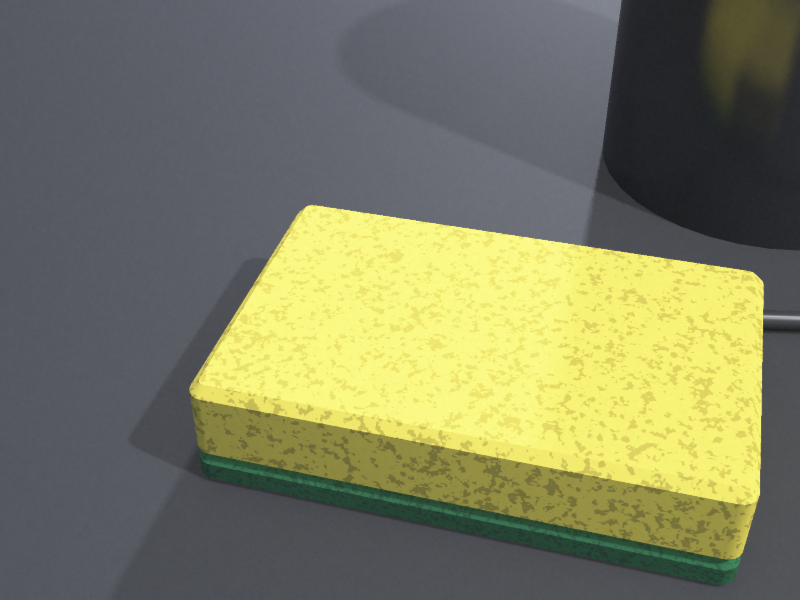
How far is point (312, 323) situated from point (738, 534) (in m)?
0.09

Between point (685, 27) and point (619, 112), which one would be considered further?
point (619, 112)

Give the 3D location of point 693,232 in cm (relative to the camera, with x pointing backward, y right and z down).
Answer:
(-28.8, 7.6, -1.8)

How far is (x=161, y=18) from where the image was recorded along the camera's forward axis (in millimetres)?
395

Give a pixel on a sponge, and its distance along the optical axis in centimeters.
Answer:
[497,389], 20.4 centimeters

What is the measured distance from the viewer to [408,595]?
197 mm

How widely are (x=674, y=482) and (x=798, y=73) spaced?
115 mm

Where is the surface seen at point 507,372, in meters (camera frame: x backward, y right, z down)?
(-0.208, 0.020, 0.014)

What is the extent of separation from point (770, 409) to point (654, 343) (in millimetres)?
39

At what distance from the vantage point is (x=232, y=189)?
0.998 ft

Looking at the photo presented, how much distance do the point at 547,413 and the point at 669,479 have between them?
25 millimetres

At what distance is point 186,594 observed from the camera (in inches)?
7.76

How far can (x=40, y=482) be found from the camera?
21.8cm

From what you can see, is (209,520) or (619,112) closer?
(209,520)

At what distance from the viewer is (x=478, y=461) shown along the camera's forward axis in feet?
0.64

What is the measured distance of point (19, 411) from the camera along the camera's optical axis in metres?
0.23

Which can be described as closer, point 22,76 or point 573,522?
point 573,522

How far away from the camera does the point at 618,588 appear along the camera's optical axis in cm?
19.8
